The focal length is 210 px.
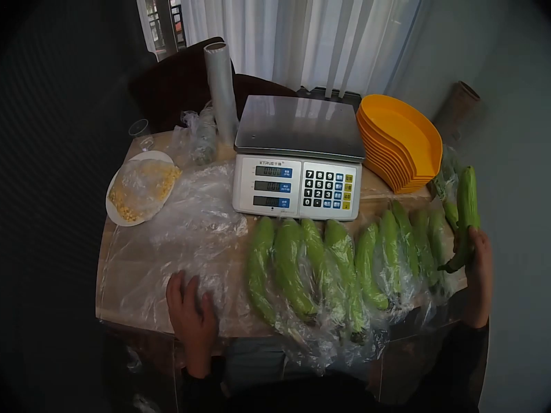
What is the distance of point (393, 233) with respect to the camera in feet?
1.389

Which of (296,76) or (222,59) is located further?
(296,76)

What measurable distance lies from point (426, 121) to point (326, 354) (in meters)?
0.666

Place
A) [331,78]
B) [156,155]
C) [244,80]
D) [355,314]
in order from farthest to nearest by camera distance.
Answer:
1. [331,78]
2. [244,80]
3. [156,155]
4. [355,314]

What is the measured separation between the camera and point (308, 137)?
75.47 inches

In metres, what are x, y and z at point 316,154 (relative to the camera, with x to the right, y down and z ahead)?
(0.086, -0.110, 0.433)

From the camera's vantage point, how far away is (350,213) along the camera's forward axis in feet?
1.481

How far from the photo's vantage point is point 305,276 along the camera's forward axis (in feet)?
1.285

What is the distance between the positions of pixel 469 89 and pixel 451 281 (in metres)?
1.817

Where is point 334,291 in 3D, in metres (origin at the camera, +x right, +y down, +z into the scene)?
(0.109, 0.158, 0.361)

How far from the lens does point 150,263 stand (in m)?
0.422

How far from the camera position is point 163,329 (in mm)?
358

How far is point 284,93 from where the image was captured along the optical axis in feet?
4.837

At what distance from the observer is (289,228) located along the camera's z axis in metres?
0.420

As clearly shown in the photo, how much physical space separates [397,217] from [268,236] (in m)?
0.307

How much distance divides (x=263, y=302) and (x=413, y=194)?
20.21 inches

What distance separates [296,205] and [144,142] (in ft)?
1.779

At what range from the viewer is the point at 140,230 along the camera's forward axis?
17.96 inches

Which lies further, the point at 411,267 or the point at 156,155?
the point at 156,155

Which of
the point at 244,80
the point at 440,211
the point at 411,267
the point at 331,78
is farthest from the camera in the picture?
the point at 331,78

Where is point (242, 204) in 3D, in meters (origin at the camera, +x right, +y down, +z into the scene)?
(-0.072, -0.004, 0.457)

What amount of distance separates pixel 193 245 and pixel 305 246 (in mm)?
246

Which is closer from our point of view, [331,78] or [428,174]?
[428,174]
